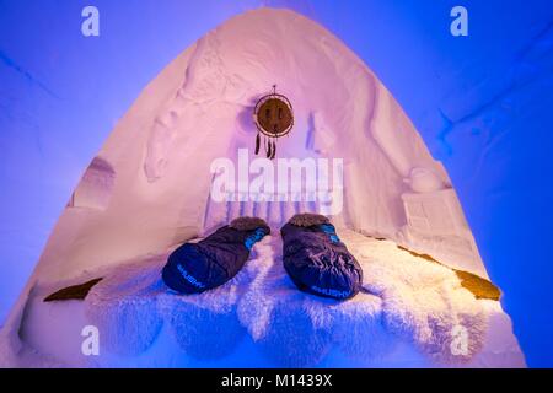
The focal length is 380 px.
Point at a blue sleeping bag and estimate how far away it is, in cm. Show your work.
Pixel: (213, 257)
Edge pixels: (167, 285), (266, 224)
Size in the image = √((266 - 167)² + (285 - 224)²) = 116 px
Actual size ≈ 86.1 cm
Distance = focal length × actual size / size in the image = 380 × 86.1 / 116 = 282.1 cm
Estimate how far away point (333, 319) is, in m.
2.442
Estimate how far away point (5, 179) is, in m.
2.167
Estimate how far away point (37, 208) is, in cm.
227.6
